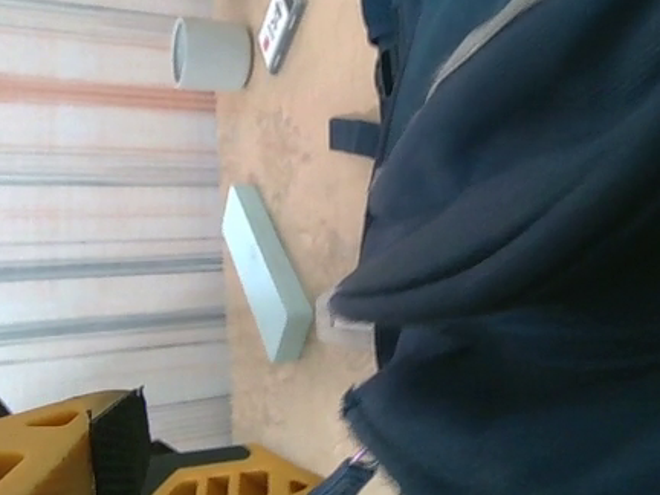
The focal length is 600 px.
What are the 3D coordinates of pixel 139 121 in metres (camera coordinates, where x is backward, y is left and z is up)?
(-0.783, 0.250, 0.166)

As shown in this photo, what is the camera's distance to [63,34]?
2.446ft

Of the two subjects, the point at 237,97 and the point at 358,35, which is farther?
the point at 237,97

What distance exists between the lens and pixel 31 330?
2.357 feet

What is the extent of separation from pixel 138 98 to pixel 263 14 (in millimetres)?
261

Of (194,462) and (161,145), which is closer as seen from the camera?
(194,462)

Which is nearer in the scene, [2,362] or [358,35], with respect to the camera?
[358,35]

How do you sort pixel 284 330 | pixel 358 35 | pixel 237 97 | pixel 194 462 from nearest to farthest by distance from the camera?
1. pixel 194 462
2. pixel 358 35
3. pixel 284 330
4. pixel 237 97

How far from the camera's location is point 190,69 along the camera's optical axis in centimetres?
60.9

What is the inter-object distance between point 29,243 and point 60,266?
0.144ft

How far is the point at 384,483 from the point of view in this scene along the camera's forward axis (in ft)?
1.394

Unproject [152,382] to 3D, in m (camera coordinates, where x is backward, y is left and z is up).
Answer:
(-0.778, 0.225, -0.170)

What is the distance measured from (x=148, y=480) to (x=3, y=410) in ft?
0.172

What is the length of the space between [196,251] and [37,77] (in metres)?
0.293

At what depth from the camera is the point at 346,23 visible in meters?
0.443

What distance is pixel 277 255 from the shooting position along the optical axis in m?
0.562

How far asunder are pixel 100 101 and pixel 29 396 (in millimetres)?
367

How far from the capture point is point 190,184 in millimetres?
808

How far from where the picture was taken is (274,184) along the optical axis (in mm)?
594

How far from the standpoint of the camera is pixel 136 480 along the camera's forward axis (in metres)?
0.096

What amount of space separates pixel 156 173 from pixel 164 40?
184mm

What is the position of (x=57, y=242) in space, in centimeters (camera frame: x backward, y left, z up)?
(-73.4, 33.1, 0.7)

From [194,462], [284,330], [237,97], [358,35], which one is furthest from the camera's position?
[237,97]
